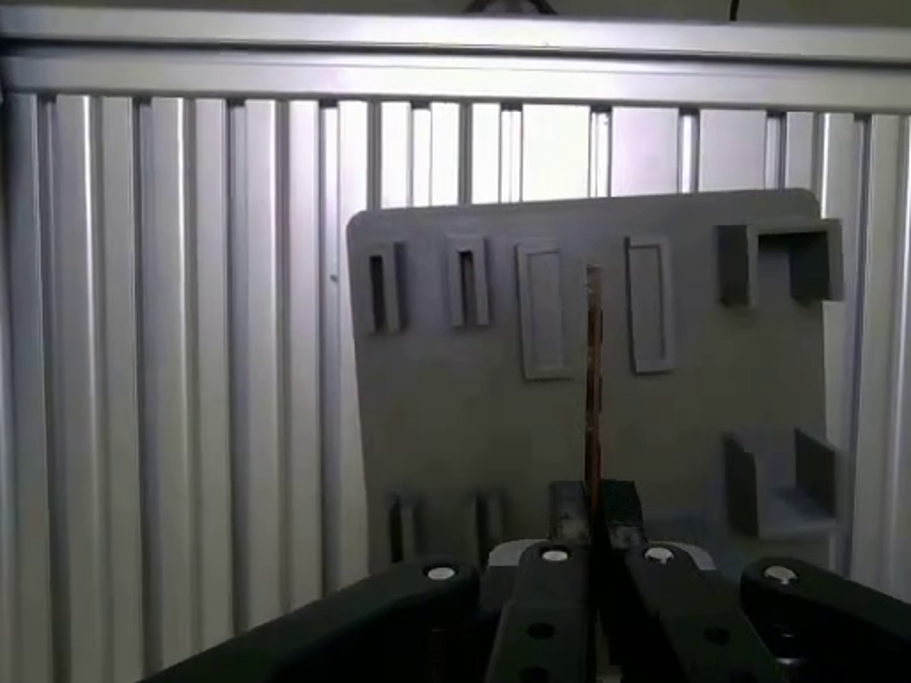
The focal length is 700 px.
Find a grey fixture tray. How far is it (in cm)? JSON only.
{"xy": [467, 291], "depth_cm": 29.1}
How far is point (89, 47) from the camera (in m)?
0.29
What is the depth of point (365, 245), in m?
0.28
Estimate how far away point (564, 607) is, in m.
0.10
